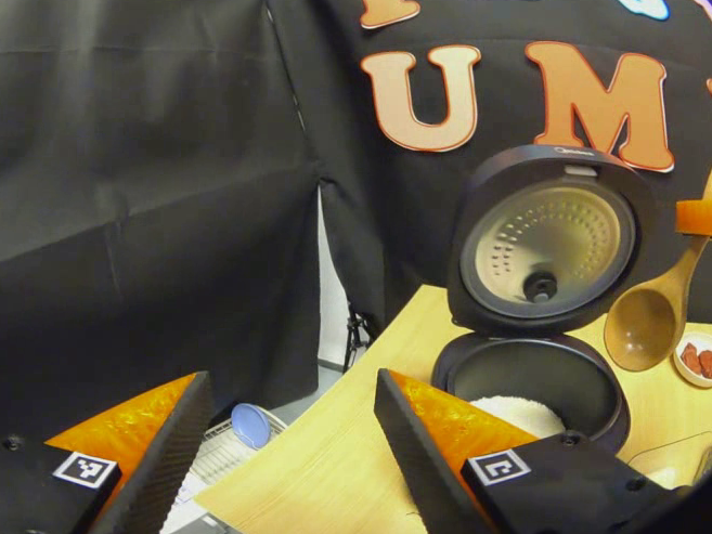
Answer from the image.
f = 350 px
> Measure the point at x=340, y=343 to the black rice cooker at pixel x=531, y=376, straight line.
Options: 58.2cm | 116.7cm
116.7cm
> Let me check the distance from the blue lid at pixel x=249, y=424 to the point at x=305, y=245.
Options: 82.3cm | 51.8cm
82.3cm
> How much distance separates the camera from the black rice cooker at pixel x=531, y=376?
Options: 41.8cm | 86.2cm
41.8cm
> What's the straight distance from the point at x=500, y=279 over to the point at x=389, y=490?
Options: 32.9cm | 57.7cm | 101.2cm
32.9cm
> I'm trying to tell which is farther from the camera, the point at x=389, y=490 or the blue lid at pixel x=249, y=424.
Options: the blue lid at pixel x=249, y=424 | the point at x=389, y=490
the blue lid at pixel x=249, y=424
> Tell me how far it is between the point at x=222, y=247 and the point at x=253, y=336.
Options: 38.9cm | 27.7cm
38.9cm
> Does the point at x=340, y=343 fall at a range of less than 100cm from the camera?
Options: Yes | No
No
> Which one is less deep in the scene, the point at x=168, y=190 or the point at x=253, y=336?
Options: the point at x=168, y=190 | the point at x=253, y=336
the point at x=168, y=190
